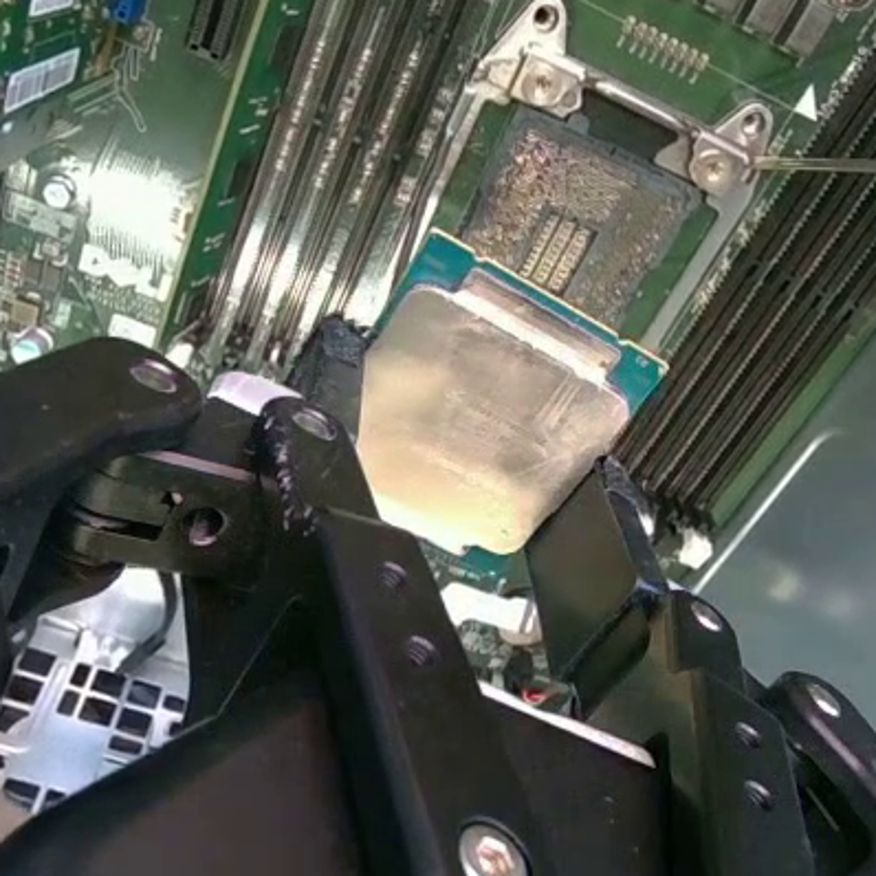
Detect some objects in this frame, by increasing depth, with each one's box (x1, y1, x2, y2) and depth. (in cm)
metal CPU socket: [464, 110, 702, 328]; 21.7 cm
white plastic connector: [440, 583, 541, 645]; 23.7 cm
white plastic connector: [676, 528, 713, 570]; 25.6 cm

